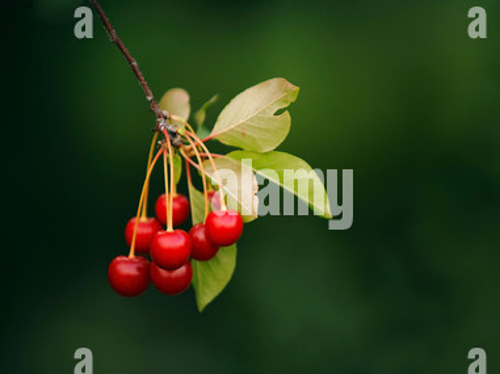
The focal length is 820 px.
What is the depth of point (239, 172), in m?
0.245
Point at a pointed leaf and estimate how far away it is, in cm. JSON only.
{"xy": [291, 177], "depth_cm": 23.8}
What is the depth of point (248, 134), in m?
0.244
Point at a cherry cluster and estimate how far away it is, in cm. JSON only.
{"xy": [171, 242], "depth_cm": 23.5}
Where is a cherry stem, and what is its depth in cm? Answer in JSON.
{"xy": [141, 205], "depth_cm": 26.1}
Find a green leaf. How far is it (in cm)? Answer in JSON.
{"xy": [211, 268], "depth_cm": 26.3}
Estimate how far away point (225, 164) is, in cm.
24.7
